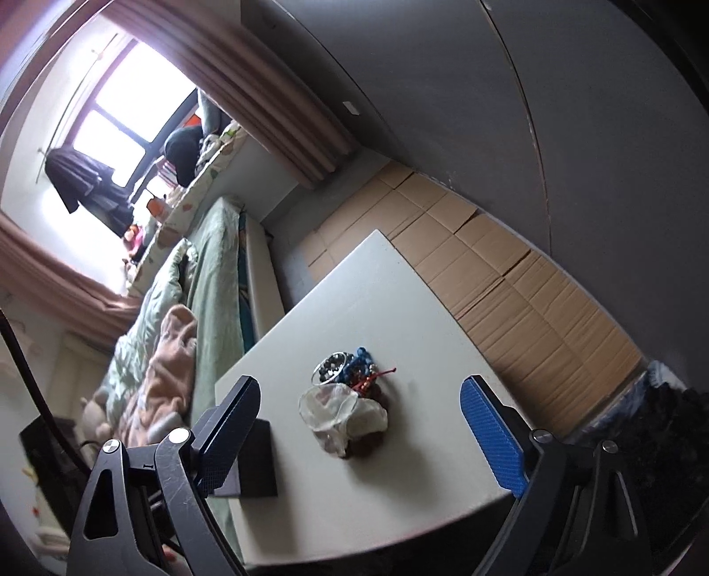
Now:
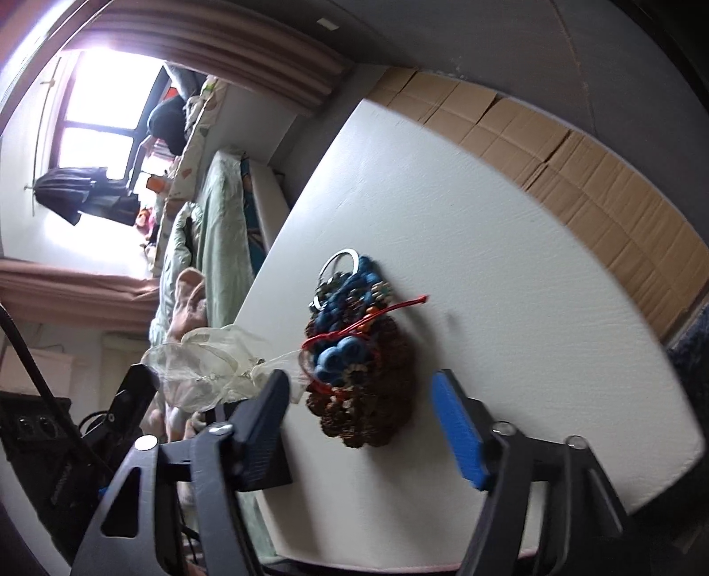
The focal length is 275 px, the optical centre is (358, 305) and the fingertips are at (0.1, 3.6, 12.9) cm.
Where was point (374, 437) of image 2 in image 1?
[359, 452]
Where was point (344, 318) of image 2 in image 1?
[350, 381]
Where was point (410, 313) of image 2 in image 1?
[386, 381]
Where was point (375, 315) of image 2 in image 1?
[370, 381]
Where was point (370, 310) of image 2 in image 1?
[368, 379]
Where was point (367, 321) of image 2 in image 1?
[366, 384]
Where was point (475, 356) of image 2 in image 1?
[422, 407]
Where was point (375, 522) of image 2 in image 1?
[351, 514]
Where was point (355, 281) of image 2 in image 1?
[357, 360]
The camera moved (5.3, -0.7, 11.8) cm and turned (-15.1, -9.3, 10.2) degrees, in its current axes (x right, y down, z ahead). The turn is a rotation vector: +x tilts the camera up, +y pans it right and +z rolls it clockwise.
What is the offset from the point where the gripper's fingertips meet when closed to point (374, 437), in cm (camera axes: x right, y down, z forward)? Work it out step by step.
Same point in image 1: (359, 452)
Lens distortion: too large to triangulate
Depth ≈ 14.9 cm
Right of the camera ≈ 0.9 cm
Down from the camera ≈ 7.8 cm
From the fingertips = (right, down, depth) − fingertips = (0.9, 7.8, 14.9) − (0.1, 3.6, 12.9) = (0.8, 4.2, 2.0) cm
Would closing now pinch that exact spot? no
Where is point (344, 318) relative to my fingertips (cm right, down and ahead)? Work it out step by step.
Same point in image 1: (350, 381)
Lens distortion: small
Without the rotation = (350, 381) rotated by (15.1, 9.3, -10.2) degrees = (401, 304)
Disparity in x = 401 − 344 = 57 px
Pixels from centre = 401 − 358 = 43 px
Depth = (focal length × move right − pixels from centre × move ahead) / disparity = (275 × 5.3 − 43 × 11.8) / 57 = (1457.5 − 507.4) / 57 = 950.1 / 57 = 16.7 cm
Right of the camera = (x − centre x) × depth / focal length = (344 − 358) × 16.7 / 275 = -0.9 cm
Down from the camera = (y − centre y) × depth / focal length = (318 − 305) × 16.7 / 275 = 0.8 cm
From the fingertips = (right, down, depth) − fingertips = (-0.9, 0.8, 16.7) − (0.1, 3.6, 12.9) = (-1.0, -2.8, 3.8) cm
Would closing now pinch that exact spot? no
